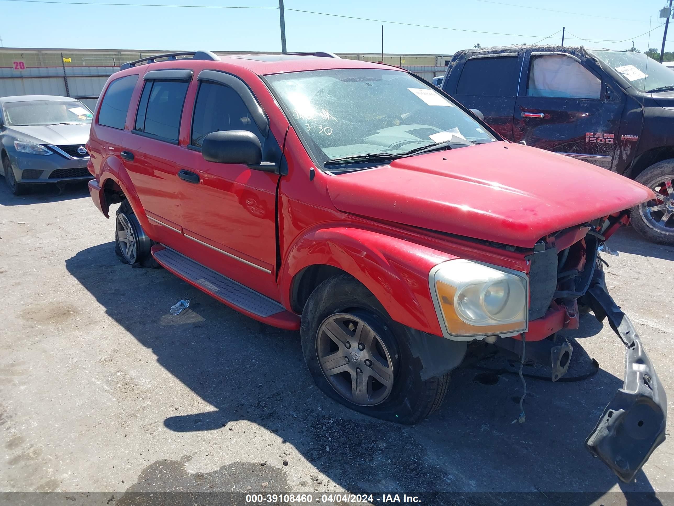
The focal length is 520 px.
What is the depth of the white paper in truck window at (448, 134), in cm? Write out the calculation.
Edge pixels: (429, 137), (462, 135)
True span: about 22.5 cm
Span in the image = sqrt((462 - 429)^2 + (137 - 135)^2) = 33 px
Distance = focal length * true span / span in the image = 520 * 22.5 / 33 = 354.5 cm
